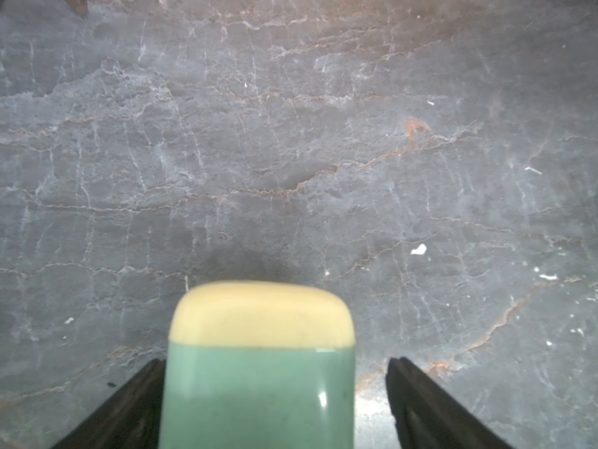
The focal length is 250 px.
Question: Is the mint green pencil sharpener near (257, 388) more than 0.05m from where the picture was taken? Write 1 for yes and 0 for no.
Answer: 1

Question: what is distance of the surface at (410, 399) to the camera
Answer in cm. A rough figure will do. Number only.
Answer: 8

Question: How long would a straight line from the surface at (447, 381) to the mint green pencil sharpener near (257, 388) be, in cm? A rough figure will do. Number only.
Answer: 15

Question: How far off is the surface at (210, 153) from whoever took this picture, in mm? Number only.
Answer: 152

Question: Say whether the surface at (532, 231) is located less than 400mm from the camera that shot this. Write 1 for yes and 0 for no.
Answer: 1

